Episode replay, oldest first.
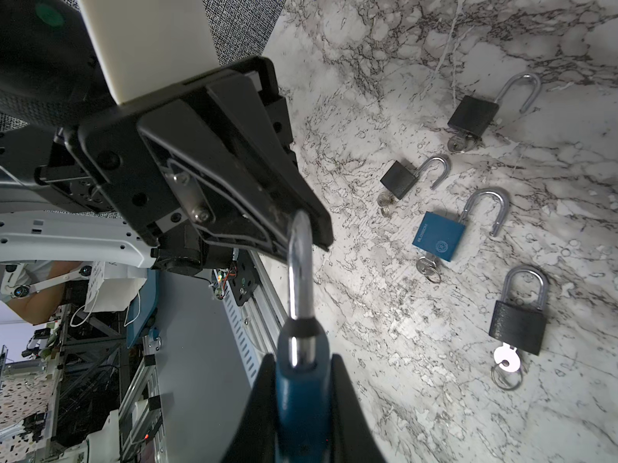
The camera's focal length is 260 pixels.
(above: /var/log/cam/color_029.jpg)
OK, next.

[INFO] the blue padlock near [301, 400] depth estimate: 0.063 m
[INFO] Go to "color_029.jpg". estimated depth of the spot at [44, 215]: 0.322 m
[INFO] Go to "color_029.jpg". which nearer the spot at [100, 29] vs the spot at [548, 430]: the spot at [100, 29]
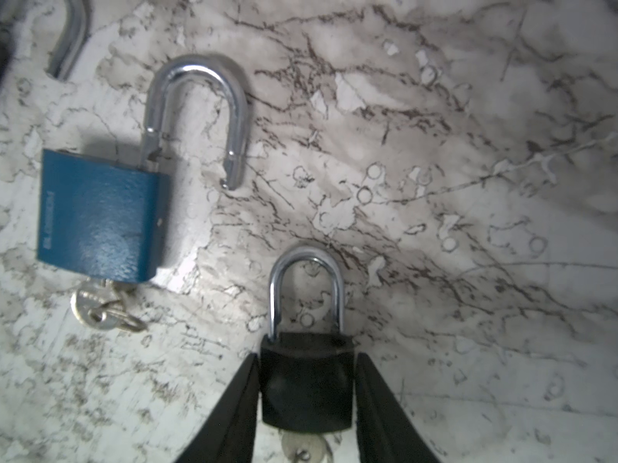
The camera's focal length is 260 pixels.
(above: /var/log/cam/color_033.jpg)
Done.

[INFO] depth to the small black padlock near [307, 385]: 0.085 m
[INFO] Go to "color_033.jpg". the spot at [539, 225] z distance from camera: 0.086 m
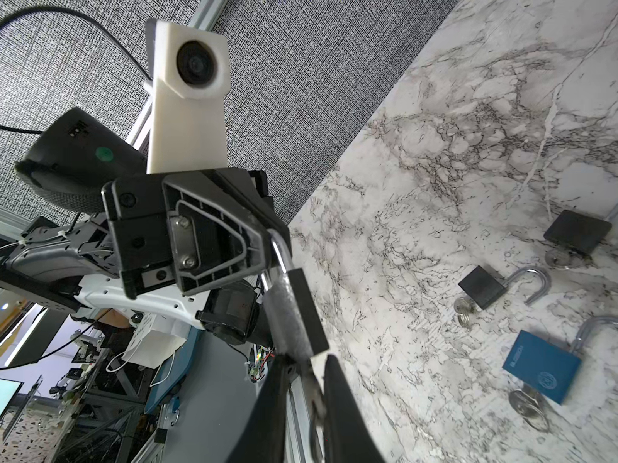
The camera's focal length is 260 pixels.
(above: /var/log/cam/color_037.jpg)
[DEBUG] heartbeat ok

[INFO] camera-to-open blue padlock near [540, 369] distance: 0.199 m
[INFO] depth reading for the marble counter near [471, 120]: 0.373 m
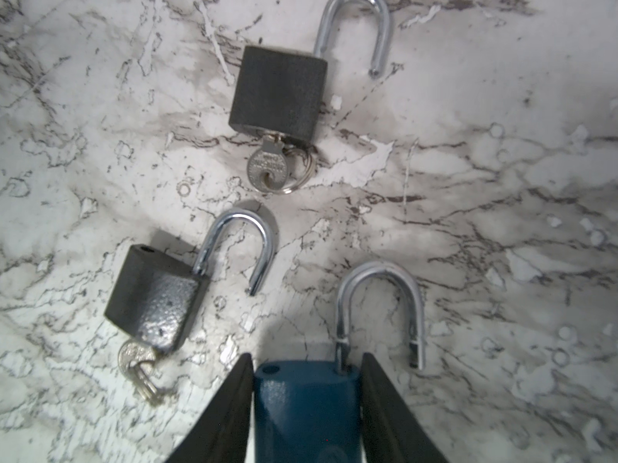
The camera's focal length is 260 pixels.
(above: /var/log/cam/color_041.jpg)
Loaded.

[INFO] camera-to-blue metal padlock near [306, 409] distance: 0.084 m
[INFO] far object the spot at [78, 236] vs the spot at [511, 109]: the spot at [78, 236]
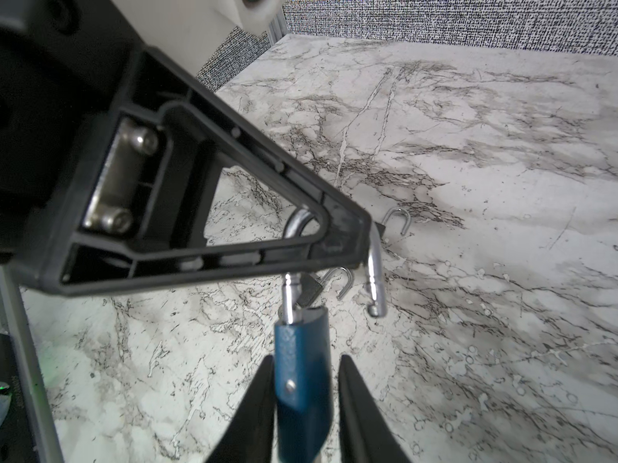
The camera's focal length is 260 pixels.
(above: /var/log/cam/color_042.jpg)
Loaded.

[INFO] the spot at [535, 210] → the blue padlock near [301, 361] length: 0.284 m
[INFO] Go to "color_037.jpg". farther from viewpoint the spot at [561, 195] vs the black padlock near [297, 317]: the spot at [561, 195]
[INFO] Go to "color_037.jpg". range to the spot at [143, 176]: 0.135 m
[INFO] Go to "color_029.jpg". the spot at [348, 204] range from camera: 0.338 m
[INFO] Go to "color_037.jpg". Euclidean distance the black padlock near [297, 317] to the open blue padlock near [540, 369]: 0.219 m
